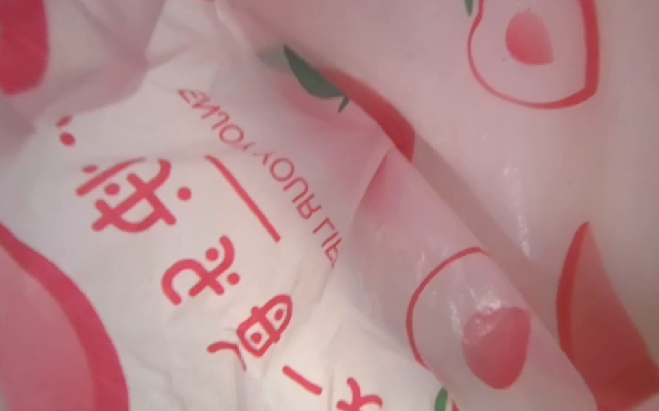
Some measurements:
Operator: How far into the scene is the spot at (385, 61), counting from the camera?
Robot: Roughly 151 mm.
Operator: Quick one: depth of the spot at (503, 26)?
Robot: Roughly 140 mm.
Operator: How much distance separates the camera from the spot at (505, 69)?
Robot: Roughly 141 mm.
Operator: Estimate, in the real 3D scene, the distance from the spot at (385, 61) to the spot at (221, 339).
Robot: Roughly 97 mm.
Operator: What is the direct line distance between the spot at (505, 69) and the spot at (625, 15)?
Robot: Roughly 42 mm.
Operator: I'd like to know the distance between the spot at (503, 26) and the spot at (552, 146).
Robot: Roughly 40 mm.
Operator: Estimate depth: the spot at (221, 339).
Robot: Roughly 150 mm.
